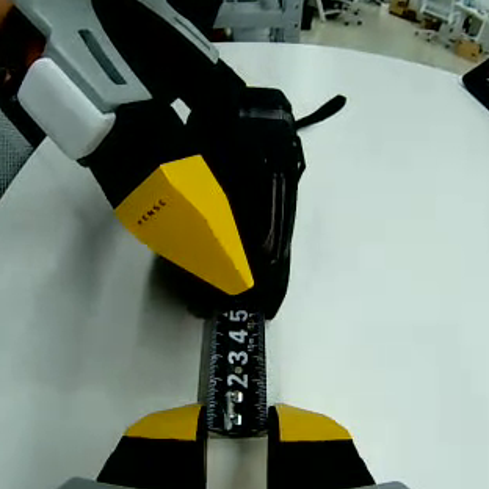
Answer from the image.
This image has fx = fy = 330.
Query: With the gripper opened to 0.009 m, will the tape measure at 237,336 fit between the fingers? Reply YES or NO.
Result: NO
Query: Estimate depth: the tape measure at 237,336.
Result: 126 mm
